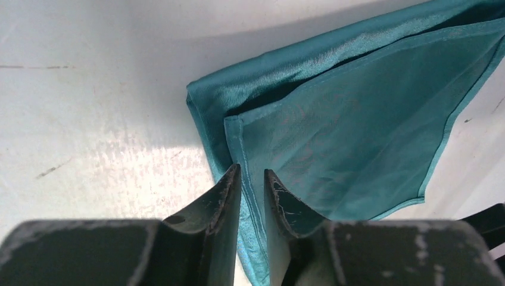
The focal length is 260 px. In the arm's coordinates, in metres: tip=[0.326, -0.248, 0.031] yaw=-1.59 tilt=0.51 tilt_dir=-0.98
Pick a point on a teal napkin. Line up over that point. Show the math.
Teal napkin: pixel (332, 111)
Spot straight below the gripper: (242, 161)
Error right in the picture ≈ 0.070 m
Error up in the picture ≈ 0.017 m
Picture right, in the arm's axes = (cos(yaw), sin(yaw)) = (cos(-1.59), sin(-1.59)) = (-0.019, -1.000)
Picture up, in the arm's axes = (-sin(yaw), cos(yaw)) = (1.000, -0.019)
Move = error right × picture right + error up × picture up = 0.070 × (-0.019, -1.000) + 0.017 × (1.000, -0.019) = (0.016, -0.070) m
Target = tip + move = (0.326, -0.248) + (0.016, -0.070) = (0.342, -0.318) m
Distance to move = √(0.016² + (-0.070)²) = 0.072 m
Lined up already (within 0.02 m)? 0.072 ≥ 0.02, so no
